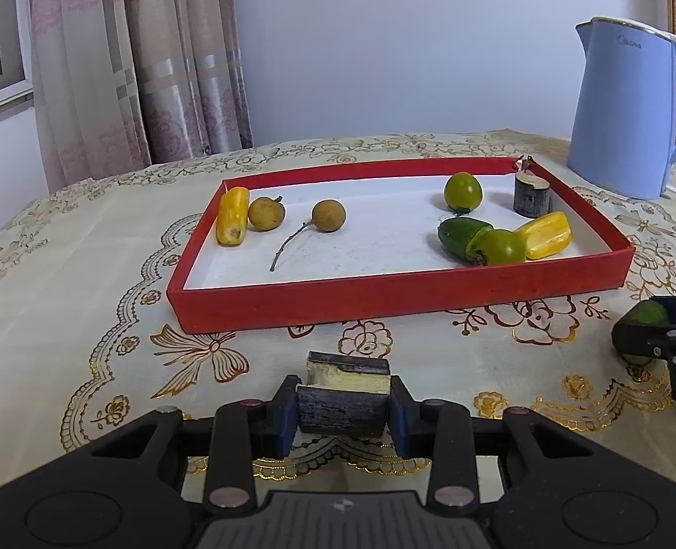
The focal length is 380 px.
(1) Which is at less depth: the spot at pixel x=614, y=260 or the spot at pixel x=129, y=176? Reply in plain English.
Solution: The spot at pixel x=614, y=260, by the look of it.
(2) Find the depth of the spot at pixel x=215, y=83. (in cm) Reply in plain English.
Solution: The spot at pixel x=215, y=83 sits about 95.5 cm away.
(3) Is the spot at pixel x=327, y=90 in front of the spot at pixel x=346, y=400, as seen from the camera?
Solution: No.
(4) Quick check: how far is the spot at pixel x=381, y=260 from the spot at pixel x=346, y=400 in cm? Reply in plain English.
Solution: Approximately 16.1 cm.
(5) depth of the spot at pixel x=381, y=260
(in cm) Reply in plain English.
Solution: I'd say 27.7 cm.
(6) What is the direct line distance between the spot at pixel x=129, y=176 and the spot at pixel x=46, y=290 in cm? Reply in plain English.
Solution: approx 30.2 cm
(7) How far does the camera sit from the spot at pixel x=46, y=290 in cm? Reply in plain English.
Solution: It's roughly 28.6 cm from the lens.
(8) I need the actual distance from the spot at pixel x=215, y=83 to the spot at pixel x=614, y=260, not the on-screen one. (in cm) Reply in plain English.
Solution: I get 106.0 cm.
